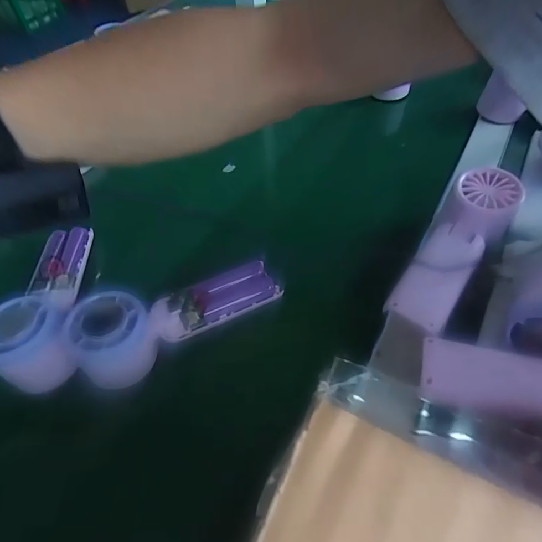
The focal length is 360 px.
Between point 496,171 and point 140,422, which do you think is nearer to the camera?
point 496,171

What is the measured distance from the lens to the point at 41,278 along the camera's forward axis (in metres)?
0.313

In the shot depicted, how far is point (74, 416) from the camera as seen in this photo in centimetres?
35.6

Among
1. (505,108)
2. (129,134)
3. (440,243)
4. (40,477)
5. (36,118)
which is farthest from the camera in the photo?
(505,108)

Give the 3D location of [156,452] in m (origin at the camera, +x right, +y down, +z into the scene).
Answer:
(-0.116, 0.184, 0.367)

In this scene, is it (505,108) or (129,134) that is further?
(505,108)

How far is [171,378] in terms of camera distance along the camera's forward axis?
38.8cm

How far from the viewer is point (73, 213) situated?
20.1 centimetres

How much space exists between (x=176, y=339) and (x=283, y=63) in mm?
205

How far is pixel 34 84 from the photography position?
17.8 cm

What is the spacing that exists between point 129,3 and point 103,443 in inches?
107.78

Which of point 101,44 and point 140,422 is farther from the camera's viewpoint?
point 140,422

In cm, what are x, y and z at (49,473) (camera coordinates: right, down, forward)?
(-20.9, 19.1, 33.9)

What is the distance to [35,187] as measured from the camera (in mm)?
181

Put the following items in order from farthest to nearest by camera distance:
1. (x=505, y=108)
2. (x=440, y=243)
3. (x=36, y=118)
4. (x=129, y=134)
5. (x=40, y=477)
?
(x=505, y=108), (x=40, y=477), (x=440, y=243), (x=129, y=134), (x=36, y=118)

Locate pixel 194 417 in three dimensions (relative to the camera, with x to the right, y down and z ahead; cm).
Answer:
(-8.1, 15.4, 38.1)

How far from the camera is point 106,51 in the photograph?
0.190m

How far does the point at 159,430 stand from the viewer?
372 mm

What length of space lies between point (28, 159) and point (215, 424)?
0.984 feet

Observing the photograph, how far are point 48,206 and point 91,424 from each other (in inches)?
10.30

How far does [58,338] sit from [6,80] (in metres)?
0.164

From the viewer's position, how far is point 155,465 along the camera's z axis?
362mm

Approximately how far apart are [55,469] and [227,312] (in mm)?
233
